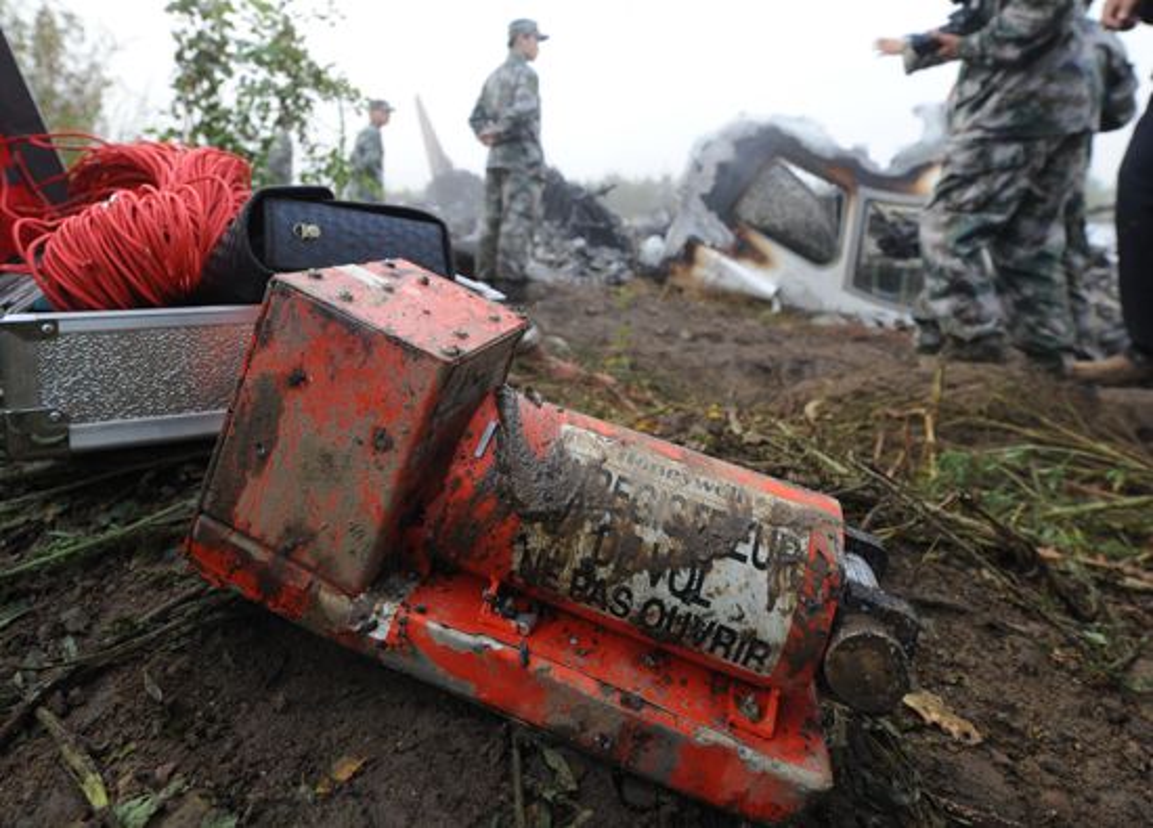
greater camera distance (the surface at [351, 585], the camouflage trousers at [1001, 244]): the camouflage trousers at [1001, 244]
viewer distance to the soldier in camouflage uniform at [1076, 235]: 4.02 m
nearer the camera, the surface at [189, 390] or the surface at [464, 617]: the surface at [464, 617]
the surface at [1107, 678] distance to camera: 2.13 m
